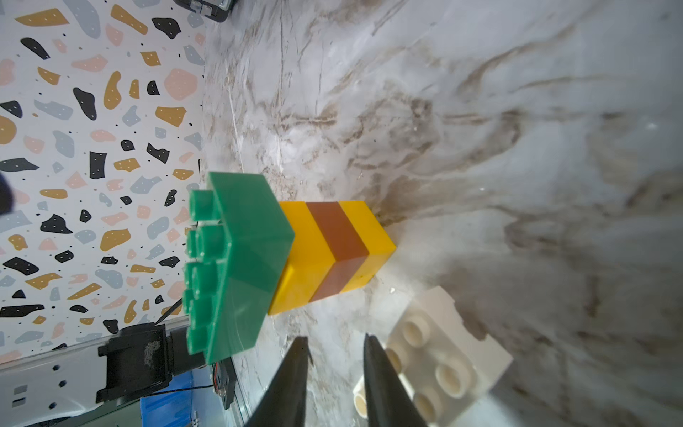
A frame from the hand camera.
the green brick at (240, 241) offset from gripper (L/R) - 25 mm to the left
